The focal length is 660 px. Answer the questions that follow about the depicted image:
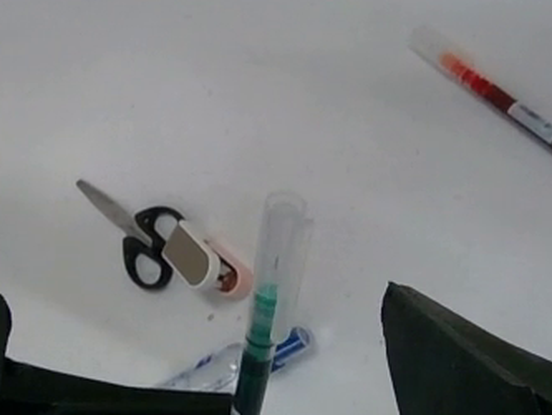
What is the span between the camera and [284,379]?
404 millimetres

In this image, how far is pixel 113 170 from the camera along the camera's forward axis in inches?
21.57

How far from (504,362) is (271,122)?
0.371m

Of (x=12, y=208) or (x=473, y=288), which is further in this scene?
(x=12, y=208)

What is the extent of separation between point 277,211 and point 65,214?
23.7cm

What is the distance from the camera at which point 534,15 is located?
0.367 metres

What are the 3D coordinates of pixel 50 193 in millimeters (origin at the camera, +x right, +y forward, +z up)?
(-210, 595, 13)

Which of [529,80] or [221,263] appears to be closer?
[529,80]

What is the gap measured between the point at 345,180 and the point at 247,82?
0.119 m

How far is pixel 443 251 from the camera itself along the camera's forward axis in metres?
0.366

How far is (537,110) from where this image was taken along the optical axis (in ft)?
1.164

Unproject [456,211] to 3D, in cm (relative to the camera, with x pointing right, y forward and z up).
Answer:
(9.7, 36.7, -0.2)

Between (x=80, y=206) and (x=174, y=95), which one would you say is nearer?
(x=174, y=95)

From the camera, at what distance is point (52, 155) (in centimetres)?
60.7

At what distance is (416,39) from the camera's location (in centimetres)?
40.6

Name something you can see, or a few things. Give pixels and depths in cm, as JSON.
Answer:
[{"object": "blue-capped bottle", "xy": [211, 371], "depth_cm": 42.0}, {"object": "beige eraser block", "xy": [189, 254], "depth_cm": 42.6}]

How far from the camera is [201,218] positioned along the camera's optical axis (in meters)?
0.476
